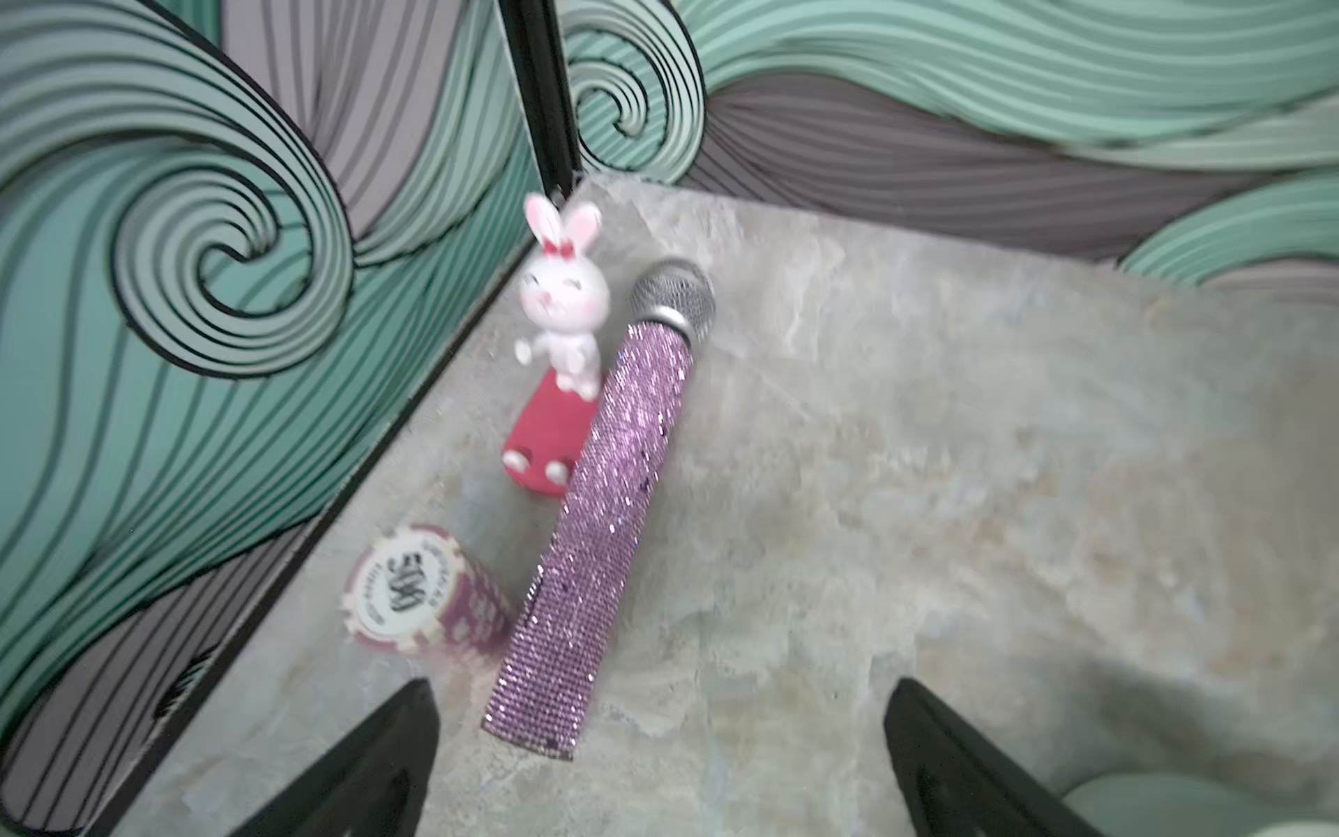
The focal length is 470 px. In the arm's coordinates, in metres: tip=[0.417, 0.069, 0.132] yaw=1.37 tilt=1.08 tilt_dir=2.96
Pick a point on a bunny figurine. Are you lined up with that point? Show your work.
Bunny figurine: pixel (561, 312)
Where the gripper would land, going straight down: (670, 737)
Gap right in the picture ≈ -0.048 m
Gap up in the picture ≈ 0.157 m
Picture right, in the arm's axes = (cos(yaw), sin(yaw)) = (cos(1.37), sin(1.37)) = (0.199, 0.980)
Picture up, in the arm's axes = (-sin(yaw), cos(yaw)) = (-0.980, 0.199)
Move = gap right · picture right + gap up · picture up = -0.048 · (0.199, 0.980) + 0.157 · (-0.980, 0.199) = (-0.163, -0.016) m
Target = tip + move = (0.417, 0.069) + (-0.163, -0.016) = (0.254, 0.053) m
Length of the move = √((-0.163)² + (-0.016)²) = 0.164 m
Lined up (within 0.02 m)? 0.164 ≥ 0.02, so no
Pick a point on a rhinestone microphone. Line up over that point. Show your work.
Rhinestone microphone: pixel (601, 508)
Where the gripper would land, going straight down: (670, 737)
Gap right in the picture ≈ -0.029 m
Gap up in the picture ≈ 0.080 m
Picture right, in the arm's axes = (cos(yaw), sin(yaw)) = (cos(1.37), sin(1.37)) = (0.199, 0.980)
Picture up, in the arm's axes = (-sin(yaw), cos(yaw)) = (-0.980, 0.199)
Move = gap right · picture right + gap up · picture up = -0.029 · (0.199, 0.980) + 0.080 · (-0.980, 0.199) = (-0.084, -0.013) m
Target = tip + move = (0.417, 0.069) + (-0.084, -0.013) = (0.333, 0.056) m
Length of the move = √((-0.084)² + (-0.013)²) = 0.085 m
Lined up before moving (within 0.02 m)? 0.085 ≥ 0.02, so no
